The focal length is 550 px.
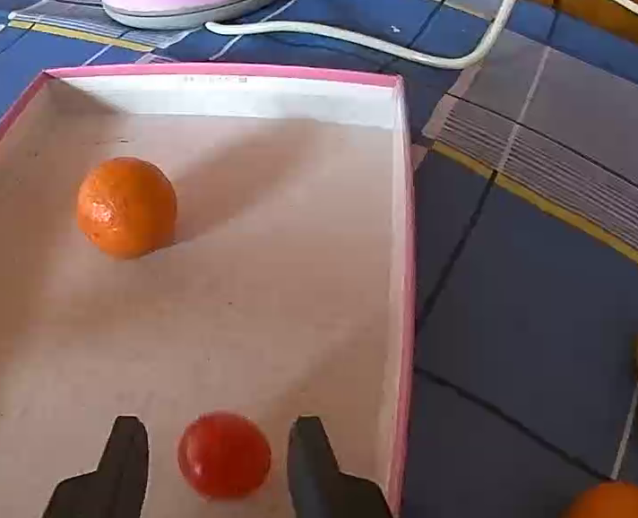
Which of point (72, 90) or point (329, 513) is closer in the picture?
point (329, 513)

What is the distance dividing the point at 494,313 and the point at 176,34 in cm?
25.4

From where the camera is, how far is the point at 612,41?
0.331m

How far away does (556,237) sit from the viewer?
0.750ft

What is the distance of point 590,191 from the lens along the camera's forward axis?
0.246 metres

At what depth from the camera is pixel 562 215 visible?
0.237m

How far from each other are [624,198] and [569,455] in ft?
0.451

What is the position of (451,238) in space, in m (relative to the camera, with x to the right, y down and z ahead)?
(0.055, -0.008, 0.223)

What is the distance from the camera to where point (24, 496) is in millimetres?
147

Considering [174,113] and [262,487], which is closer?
[262,487]

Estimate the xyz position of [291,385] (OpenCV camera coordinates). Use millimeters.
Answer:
(-8, 41, 177)

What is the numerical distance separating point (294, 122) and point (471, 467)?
0.171 meters

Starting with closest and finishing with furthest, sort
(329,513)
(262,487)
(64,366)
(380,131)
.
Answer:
(329,513) → (262,487) → (64,366) → (380,131)

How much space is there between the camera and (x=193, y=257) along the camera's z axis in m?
0.208

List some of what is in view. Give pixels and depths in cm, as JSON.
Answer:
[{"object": "tray", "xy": [400, 234], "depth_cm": 19.1}, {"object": "tomato", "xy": [225, 455], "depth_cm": 13.9}, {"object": "orange", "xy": [126, 207], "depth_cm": 18.5}]

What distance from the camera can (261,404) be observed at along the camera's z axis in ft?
0.565

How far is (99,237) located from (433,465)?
0.141 m

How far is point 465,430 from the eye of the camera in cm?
17.5
